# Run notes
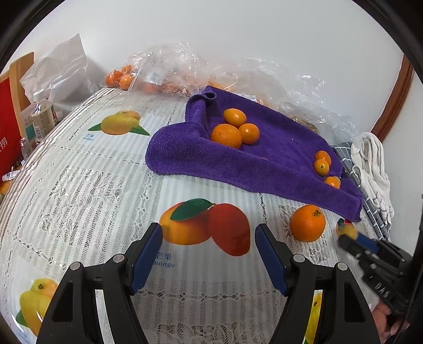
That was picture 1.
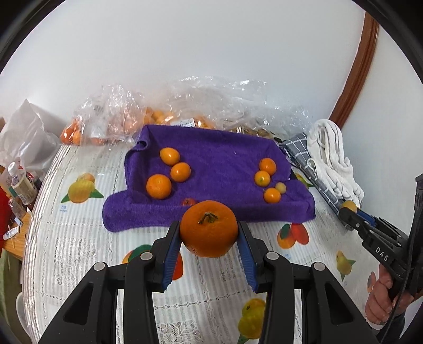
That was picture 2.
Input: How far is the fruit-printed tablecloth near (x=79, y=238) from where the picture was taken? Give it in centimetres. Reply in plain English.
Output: It's roughly 17.1 centimetres from the lens.
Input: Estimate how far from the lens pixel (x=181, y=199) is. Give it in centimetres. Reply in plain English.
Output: Its depth is about 25.7 centimetres.
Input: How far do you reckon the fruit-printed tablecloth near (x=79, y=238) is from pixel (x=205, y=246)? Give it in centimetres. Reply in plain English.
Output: Straight line: 20.4 centimetres.
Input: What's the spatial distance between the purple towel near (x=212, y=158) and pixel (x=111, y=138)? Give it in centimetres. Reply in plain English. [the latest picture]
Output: Roughly 22.0 centimetres.
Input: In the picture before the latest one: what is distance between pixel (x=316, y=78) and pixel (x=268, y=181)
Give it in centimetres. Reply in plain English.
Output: Estimated: 35.5 centimetres.
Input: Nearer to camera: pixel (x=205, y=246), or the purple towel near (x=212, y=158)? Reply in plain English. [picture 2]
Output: Pixel (x=205, y=246) is nearer the lens.
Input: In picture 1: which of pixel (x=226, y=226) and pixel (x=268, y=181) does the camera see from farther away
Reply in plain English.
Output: Pixel (x=268, y=181) is the more distant one.
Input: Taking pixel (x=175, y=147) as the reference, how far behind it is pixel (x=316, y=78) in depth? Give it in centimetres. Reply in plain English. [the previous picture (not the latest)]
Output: Pixel (x=316, y=78) is farther by 13.0 centimetres.
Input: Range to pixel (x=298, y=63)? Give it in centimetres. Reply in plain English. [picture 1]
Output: 30.9 centimetres.
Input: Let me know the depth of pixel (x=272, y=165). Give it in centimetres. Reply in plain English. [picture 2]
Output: 33.4 centimetres from the camera.
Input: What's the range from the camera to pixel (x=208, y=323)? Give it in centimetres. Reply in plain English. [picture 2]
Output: It's roughly 14.7 centimetres from the lens.
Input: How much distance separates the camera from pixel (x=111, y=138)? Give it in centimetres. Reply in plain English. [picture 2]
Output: It's roughly 28.8 centimetres from the lens.
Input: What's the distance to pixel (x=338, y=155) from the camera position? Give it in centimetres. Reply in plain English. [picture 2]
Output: I'd say 33.9 centimetres.
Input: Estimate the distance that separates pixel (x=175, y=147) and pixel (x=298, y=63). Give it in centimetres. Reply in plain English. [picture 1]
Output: Somewhere around 44.2 centimetres.
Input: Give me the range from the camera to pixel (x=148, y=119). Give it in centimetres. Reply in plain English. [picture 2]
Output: Close to 32.5 centimetres.
